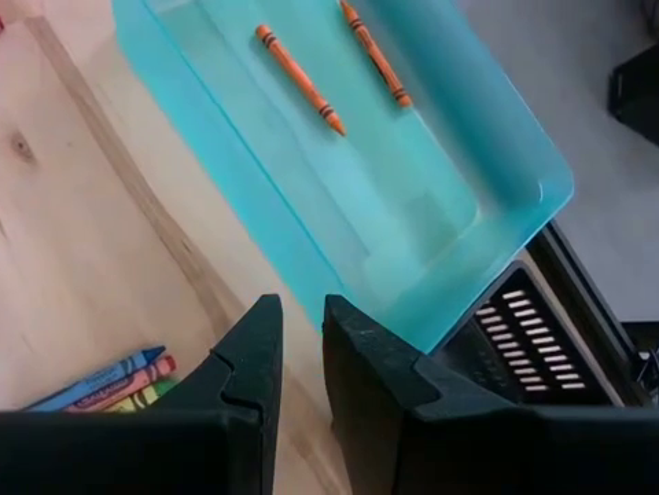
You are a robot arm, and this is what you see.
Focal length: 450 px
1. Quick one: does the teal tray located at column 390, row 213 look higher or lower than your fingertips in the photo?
The teal tray located at column 390, row 213 is higher in the photo.
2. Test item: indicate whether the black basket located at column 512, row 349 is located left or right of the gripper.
Confirmed: right.
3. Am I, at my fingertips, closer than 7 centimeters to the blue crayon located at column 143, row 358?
No
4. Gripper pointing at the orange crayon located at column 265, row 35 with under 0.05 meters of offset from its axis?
No
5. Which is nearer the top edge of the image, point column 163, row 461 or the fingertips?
The fingertips are nearer the top of the image than point column 163, row 461.
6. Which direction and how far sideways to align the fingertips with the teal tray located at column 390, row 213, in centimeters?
7.3 centimeters to the right, approximately.
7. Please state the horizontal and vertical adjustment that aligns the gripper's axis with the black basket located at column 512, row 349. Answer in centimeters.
Move the gripper 15.1 centimeters to the right and 11.3 centimeters down.
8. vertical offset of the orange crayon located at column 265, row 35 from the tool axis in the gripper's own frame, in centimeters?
Shift 8.1 centimeters up.
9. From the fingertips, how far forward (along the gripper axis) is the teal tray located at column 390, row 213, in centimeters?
19.6 centimeters.
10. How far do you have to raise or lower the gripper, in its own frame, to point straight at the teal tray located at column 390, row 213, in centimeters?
The TCP, moving up or down in the gripper frame to center on the teal tray located at column 390, row 213, needs to go 3.2 centimeters down.
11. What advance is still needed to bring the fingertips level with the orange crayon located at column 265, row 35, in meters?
Close to 0.226 meters.
